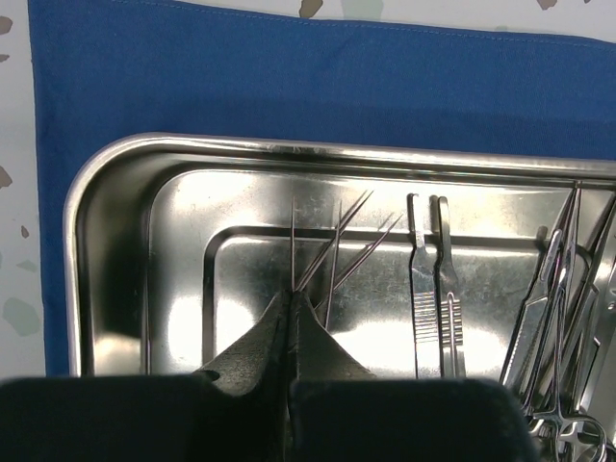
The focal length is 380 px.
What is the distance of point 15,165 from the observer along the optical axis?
158mm

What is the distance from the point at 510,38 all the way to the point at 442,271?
100mm

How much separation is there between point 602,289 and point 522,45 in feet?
0.373

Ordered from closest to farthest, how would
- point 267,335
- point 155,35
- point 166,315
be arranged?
point 267,335, point 155,35, point 166,315

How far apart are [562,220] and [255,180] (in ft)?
0.447

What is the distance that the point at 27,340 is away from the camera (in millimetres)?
167

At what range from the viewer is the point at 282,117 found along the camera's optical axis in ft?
0.496

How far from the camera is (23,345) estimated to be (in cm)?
16.7

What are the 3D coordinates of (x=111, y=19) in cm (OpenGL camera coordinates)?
(-7.8, 8.3, -14.3)

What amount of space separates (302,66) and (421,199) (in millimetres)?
73

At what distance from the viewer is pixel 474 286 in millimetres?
169

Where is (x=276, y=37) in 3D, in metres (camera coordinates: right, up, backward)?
(-0.015, 0.078, -0.147)

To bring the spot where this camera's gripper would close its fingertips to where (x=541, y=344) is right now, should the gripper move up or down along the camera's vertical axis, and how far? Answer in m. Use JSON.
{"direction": "down", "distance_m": 0.026}

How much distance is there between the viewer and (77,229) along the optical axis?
0.117 metres

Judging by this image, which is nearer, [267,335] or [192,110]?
[267,335]

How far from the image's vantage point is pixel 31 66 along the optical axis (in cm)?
15.4

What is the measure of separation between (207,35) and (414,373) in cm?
16.9

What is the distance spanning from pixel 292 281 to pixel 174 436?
132 millimetres

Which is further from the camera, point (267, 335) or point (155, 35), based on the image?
point (155, 35)

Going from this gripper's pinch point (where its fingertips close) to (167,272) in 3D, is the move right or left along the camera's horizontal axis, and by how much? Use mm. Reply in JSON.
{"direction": "left", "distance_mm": 56}

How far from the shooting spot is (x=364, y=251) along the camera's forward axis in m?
0.163

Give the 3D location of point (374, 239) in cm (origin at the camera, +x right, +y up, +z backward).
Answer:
(2.6, -0.2, -16.3)

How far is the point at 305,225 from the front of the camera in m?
0.161

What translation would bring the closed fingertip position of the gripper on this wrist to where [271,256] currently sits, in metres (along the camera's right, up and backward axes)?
(-0.010, 0.015, -0.015)

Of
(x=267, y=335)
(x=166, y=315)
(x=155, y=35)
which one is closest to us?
(x=267, y=335)

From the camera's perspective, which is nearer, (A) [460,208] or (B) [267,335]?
(B) [267,335]

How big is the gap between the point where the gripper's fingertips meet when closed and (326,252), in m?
0.026
